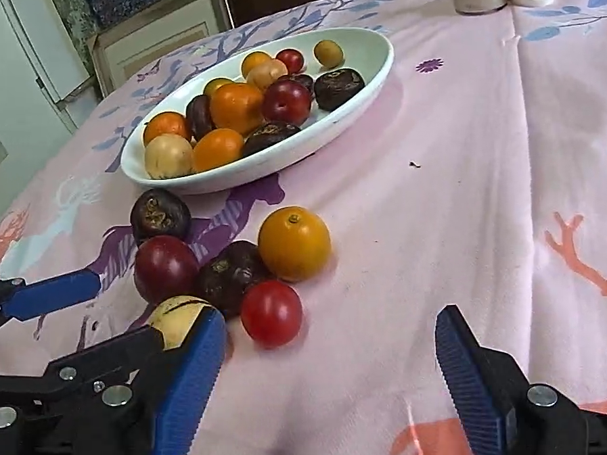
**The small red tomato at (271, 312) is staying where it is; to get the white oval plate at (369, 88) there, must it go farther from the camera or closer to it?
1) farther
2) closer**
2

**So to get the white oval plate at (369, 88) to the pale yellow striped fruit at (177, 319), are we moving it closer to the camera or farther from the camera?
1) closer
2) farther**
1

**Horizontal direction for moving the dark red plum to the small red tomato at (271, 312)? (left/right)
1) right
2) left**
1

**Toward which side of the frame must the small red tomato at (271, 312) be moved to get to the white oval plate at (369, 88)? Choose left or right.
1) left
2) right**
2

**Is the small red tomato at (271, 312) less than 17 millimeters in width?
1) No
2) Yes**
1

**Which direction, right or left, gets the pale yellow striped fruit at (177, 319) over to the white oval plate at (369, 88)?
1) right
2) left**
1

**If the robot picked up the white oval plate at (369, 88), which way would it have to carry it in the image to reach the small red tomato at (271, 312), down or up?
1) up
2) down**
2

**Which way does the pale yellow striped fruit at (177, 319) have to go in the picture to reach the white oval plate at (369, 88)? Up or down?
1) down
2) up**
2

